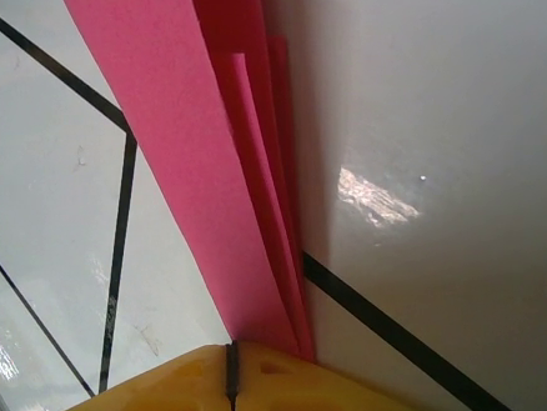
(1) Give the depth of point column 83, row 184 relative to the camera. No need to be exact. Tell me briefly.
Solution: 12 centimeters from the camera.
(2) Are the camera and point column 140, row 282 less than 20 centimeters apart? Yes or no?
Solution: Yes
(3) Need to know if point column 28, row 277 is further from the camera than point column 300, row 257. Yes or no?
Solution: Yes
